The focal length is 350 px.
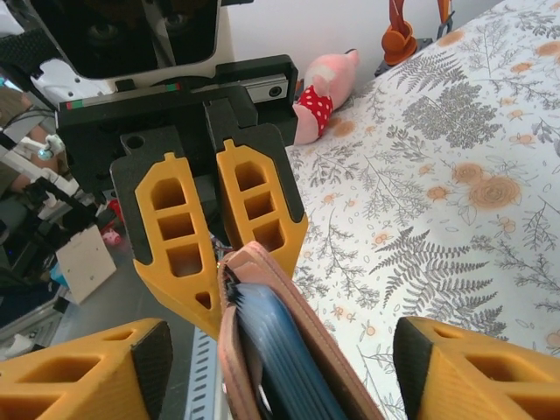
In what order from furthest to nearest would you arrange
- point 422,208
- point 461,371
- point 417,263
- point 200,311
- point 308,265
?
point 308,265 → point 422,208 → point 417,263 → point 200,311 → point 461,371

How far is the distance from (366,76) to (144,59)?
0.679 metres

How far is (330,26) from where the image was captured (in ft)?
2.117

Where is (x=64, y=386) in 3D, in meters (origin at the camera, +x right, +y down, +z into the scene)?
(-0.038, 0.031, 0.060)

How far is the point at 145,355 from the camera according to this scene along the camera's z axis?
0.268 feet

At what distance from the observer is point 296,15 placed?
62.6cm

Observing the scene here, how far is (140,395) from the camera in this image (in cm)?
7.9

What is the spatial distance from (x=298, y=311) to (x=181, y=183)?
0.221ft

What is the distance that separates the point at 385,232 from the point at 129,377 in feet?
1.165

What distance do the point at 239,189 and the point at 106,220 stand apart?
2.834 feet

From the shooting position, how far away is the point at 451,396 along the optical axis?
68 millimetres

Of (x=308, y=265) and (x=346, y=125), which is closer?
(x=308, y=265)

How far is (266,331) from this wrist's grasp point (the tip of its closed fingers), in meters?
0.023

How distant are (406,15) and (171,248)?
71.0cm

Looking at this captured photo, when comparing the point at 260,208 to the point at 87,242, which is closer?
the point at 260,208

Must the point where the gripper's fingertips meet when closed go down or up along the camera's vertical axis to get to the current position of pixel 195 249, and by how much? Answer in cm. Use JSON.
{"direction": "up", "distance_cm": 2.0}

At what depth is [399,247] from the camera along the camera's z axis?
1.217 ft

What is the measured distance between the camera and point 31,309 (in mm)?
781

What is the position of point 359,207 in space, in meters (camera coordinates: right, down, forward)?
(0.100, -0.002, 0.443)

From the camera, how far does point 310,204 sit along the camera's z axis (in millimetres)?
503

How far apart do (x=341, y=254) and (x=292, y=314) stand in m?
0.343

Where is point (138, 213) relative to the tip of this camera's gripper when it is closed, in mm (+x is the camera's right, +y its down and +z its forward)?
(-48, -33, 22)

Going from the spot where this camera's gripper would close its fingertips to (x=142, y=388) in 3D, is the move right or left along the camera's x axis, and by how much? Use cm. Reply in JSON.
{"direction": "left", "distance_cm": 3.3}

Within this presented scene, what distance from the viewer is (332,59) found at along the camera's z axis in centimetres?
60.0

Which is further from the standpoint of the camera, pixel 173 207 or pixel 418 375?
pixel 173 207

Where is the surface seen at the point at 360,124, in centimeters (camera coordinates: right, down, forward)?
(13.0, -13.9, 56.5)

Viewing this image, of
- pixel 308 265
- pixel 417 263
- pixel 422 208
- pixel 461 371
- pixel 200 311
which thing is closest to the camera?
pixel 461 371
